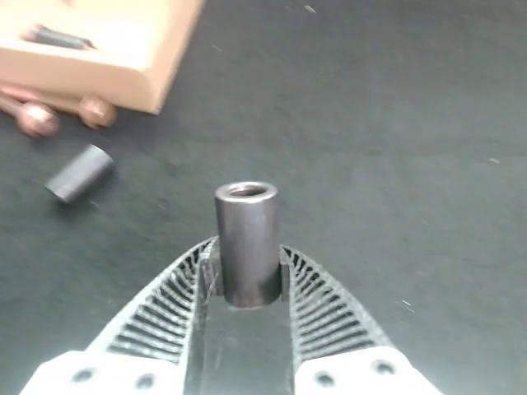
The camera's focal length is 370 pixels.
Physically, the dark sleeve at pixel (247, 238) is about 4 cm in length.
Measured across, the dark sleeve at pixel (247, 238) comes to 2 cm.
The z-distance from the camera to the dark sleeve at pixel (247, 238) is 11 cm.
